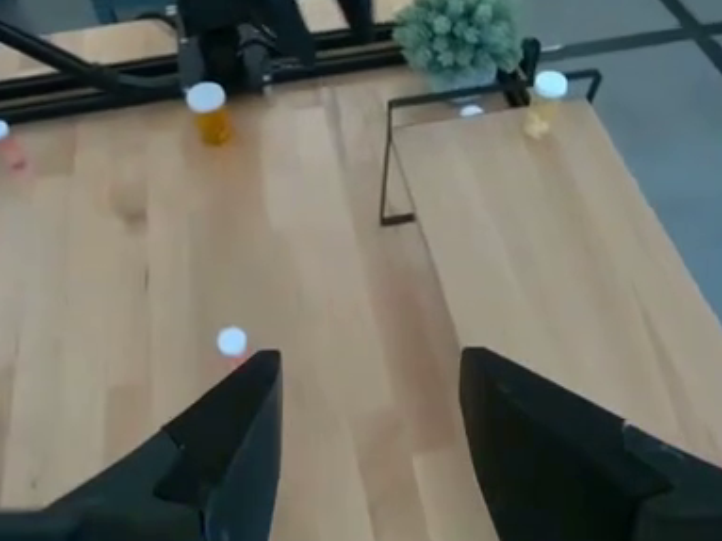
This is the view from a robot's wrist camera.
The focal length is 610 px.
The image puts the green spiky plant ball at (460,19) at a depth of 719 millimeters.
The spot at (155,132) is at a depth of 795 millimeters.
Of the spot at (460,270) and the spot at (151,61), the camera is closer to the spot at (460,270).
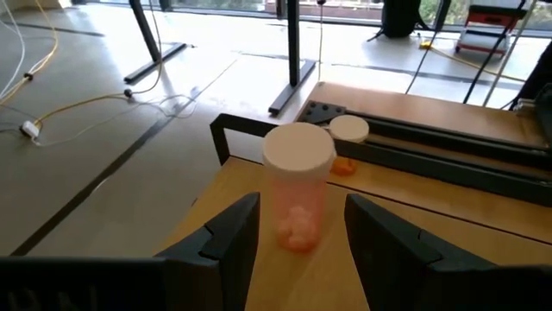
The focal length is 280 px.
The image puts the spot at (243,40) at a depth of 2841 millimeters.
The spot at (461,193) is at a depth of 338 millimeters.
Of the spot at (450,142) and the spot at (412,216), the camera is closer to the spot at (412,216).
